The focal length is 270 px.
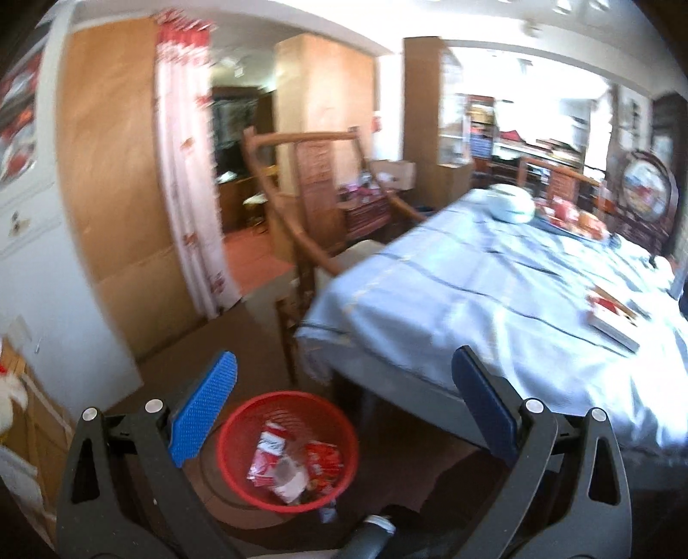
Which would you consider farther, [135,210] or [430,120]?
[430,120]

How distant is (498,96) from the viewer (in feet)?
11.892

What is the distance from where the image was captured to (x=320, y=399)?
0.387 m

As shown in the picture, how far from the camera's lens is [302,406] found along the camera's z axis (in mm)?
398

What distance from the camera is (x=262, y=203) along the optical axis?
3.076 m

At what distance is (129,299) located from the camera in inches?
43.45

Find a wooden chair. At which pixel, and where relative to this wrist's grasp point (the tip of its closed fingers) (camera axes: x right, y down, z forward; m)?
(301, 193), offset (-0.145, -0.308, 0.713)

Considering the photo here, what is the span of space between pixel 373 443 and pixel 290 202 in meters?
1.894

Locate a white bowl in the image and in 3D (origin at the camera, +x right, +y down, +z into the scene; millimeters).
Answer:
(511, 201), at (429, -189, 563)

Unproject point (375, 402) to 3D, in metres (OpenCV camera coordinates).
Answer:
(0.058, 0.240, 0.458)

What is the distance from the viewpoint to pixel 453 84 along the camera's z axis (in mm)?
2198

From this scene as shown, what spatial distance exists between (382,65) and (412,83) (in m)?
0.397

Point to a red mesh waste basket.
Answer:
(287, 451)

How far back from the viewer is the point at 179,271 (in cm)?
135.0

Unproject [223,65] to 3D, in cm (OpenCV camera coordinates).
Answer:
(-134.4, -232.2, 200.1)

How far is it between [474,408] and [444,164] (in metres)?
2.716

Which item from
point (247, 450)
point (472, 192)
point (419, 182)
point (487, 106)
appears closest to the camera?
point (247, 450)

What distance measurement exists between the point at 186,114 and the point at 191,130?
0.101 m

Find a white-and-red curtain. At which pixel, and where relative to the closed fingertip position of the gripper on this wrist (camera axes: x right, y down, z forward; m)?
[189, 172], offset (-0.842, -0.594, 1.047)

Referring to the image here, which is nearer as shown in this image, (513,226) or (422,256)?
(422,256)

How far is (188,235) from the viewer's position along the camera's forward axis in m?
1.307
